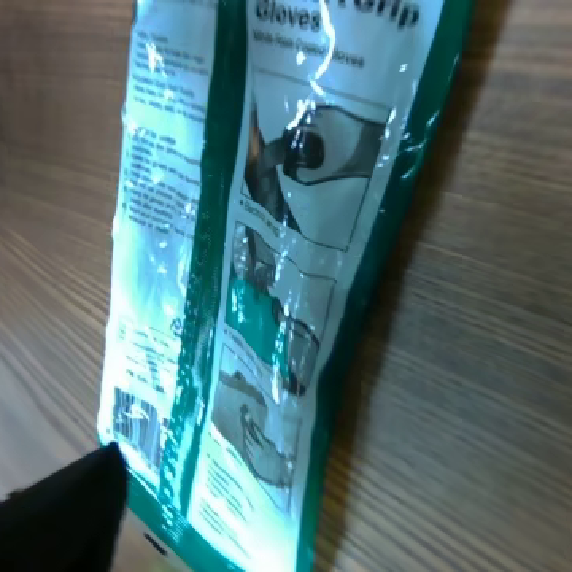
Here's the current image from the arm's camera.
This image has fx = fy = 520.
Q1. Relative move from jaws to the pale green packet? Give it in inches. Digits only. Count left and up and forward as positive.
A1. [0.2, 2.6, 2.7]

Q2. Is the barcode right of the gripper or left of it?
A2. left

